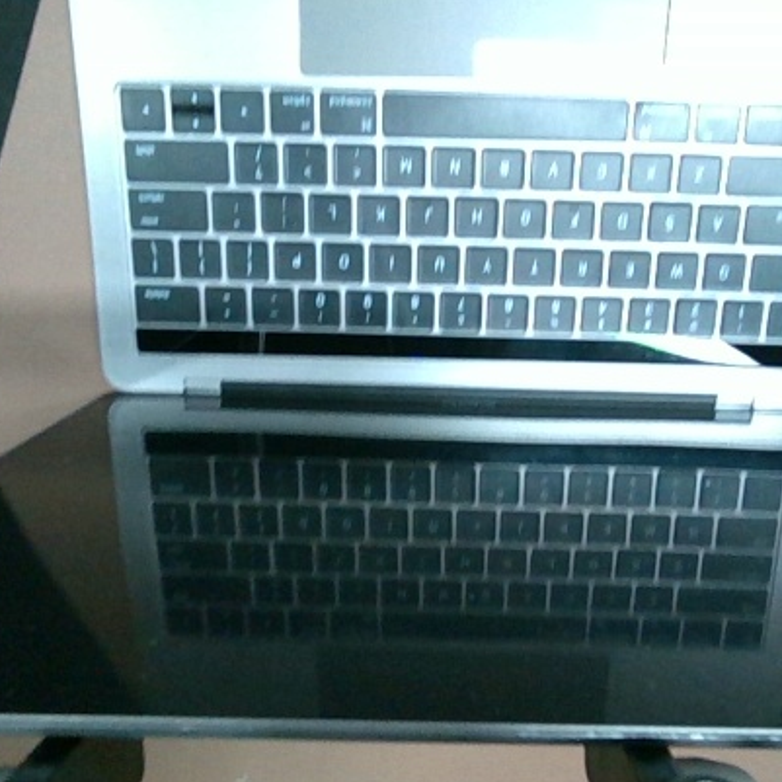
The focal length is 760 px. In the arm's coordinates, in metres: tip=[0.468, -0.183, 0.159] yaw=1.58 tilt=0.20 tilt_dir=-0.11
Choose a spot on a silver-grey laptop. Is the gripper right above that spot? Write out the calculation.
Silver-grey laptop: pixel (431, 160)
Spot straight below the gripper: (397, 440)
Error right in the picture ≈ 0.017 m
Error up in the picture ≈ 0.113 m
Picture right, in the arm's axes = (cos(yaw), sin(yaw)) = (cos(1.58), sin(1.58)) = (-0.009, 1.000)
Picture up, in the arm's axes = (-sin(yaw), cos(yaw)) = (-1.000, -0.009)
Move = error right × picture right + error up × picture up = 0.017 × (-0.009, 1.000) + 0.113 × (-1.000, -0.009) = (-0.113, 0.016) m
Target = tip + move = (0.468, -0.183) + (-0.113, 0.016) = (0.355, -0.167) m
Distance to move = √((-0.113)² + 0.016²) = 0.114 m
Lined up (within 0.02 m)? 0.114 ≥ 0.02, so no
